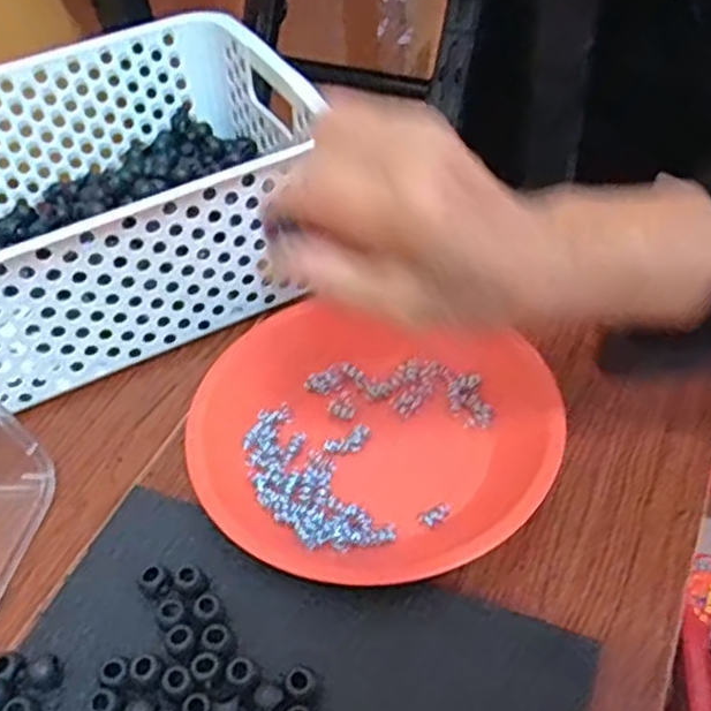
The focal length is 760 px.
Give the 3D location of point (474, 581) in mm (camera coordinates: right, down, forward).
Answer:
(58, 111, 358)

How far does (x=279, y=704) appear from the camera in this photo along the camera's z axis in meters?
0.31

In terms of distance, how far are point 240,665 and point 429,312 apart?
174 mm

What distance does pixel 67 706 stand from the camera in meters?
0.32

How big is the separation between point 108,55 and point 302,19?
0.82 metres

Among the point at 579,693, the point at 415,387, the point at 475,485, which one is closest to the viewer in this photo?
the point at 579,693

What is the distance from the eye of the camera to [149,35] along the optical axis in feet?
1.85

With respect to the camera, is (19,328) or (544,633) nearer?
(544,633)

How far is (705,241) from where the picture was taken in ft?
0.93

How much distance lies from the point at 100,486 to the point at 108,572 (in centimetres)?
6.4

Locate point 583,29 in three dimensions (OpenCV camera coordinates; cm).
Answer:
(14.1, -19.8, 49.4)

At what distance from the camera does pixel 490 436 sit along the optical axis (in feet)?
1.36

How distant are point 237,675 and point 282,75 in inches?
13.99

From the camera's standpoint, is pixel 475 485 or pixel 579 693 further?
pixel 475 485

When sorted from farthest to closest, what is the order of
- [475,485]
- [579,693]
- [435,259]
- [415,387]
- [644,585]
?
[415,387] > [475,485] > [644,585] > [579,693] > [435,259]

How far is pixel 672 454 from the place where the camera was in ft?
1.32

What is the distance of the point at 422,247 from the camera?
10.72 inches

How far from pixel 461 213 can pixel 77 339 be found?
263 mm

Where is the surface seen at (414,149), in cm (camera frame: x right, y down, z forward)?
(2.1, -7.0, 27.6)

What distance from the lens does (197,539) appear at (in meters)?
0.38

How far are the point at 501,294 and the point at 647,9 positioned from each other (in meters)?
0.46

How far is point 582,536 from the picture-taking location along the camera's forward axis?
379mm

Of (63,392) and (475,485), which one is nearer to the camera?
(475,485)
